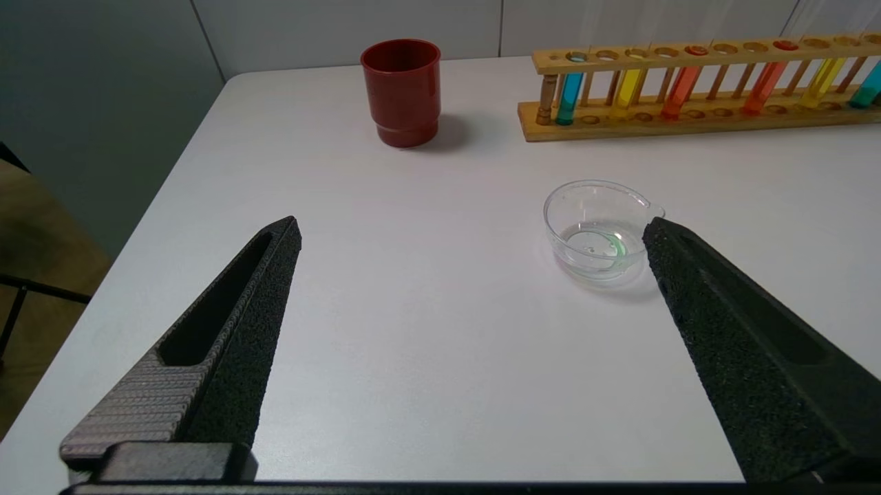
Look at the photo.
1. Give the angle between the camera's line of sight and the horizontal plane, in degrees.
48 degrees
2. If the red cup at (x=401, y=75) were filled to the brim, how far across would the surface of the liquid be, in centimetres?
7.5 cm
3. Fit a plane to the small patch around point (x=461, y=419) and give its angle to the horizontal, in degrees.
0 degrees
